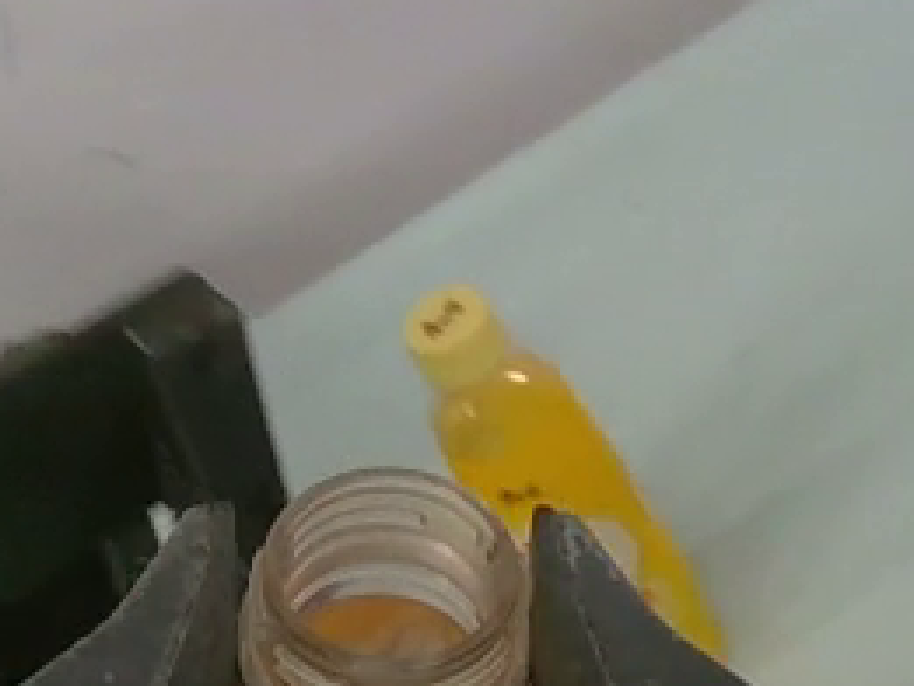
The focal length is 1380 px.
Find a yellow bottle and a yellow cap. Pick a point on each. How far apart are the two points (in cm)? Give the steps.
Yellow bottle: at (520, 442), depth ≈ 45.6 cm
Yellow cap: at (457, 341), depth ≈ 43.0 cm
Difference across the image ≈ 3.9 cm
Depth difference = 45.6 - 43.0 = 2.6 cm
Total distance = sqrt(difference across the image^2 + depth difference^2) = sqrt(3.9^2 + 2.6^2) = 4.7 cm
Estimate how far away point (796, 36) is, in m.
0.821
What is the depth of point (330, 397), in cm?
78.7
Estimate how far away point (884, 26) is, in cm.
79.2
